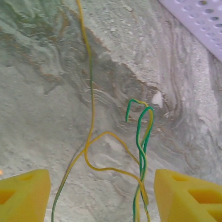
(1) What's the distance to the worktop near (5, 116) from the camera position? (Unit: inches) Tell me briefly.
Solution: About 4.6 inches.
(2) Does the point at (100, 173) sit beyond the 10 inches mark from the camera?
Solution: Nope.
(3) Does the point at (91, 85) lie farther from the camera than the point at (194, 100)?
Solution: Nope.
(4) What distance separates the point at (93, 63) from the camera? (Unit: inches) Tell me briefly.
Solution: 6.2 inches.
